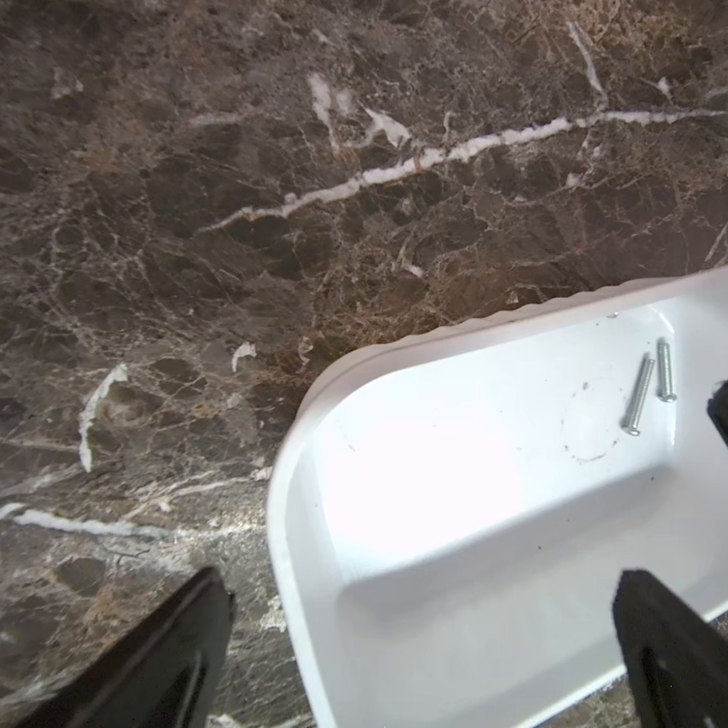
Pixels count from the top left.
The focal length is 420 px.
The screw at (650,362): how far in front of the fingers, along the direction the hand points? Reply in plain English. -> That'd be 15.3 centimeters.
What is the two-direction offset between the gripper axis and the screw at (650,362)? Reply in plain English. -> You'd move 13.2 centimeters right and 2.6 centimeters down.
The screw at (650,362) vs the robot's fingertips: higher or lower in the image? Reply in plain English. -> The screw at (650,362) is higher in the image.
